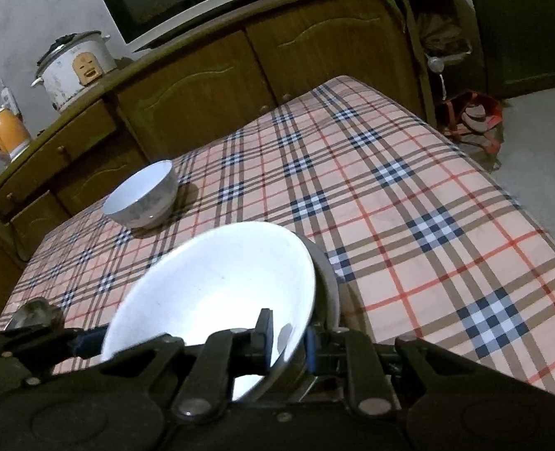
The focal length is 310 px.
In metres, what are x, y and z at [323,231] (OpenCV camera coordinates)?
(0.043, 0.006, 0.288)

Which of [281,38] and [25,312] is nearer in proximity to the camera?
[25,312]

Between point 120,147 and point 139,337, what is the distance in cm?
72.7

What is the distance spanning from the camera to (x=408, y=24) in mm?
584

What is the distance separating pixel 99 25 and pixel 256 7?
0.815 metres

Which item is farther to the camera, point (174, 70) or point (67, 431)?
point (174, 70)

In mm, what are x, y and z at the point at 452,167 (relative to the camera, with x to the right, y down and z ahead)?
(177, -61, 275)

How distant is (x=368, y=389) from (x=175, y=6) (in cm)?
84.6

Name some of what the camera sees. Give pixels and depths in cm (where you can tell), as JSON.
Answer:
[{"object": "red bag", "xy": [473, 115], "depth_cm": 83.8}, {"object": "wide white bowl", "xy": [209, 284], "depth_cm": 21.0}, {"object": "rice cooker", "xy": [74, 66], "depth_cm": 71.5}, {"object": "orange kettle", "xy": [8, 133]}, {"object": "small white bowl", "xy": [142, 197], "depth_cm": 37.0}]

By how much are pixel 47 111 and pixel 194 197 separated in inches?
48.32

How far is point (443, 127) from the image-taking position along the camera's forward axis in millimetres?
895

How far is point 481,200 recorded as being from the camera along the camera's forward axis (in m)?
0.228

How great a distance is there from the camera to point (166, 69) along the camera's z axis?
2.087ft

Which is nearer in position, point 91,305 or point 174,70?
point 91,305

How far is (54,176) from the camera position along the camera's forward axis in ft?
2.550

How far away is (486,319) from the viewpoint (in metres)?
0.160

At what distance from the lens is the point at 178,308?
0.670ft

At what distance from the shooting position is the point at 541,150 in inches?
32.61
